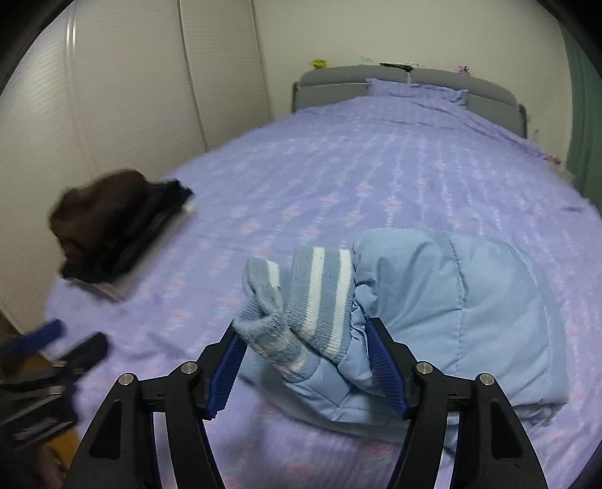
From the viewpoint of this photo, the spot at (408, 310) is 125 millimetres away.
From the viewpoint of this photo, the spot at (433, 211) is 326 millimetres away.
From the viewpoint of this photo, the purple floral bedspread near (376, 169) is 460 millimetres away.
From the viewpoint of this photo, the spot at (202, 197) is 502 millimetres away.
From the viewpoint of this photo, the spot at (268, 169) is 546 millimetres away.
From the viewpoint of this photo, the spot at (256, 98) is 1807 millimetres away.
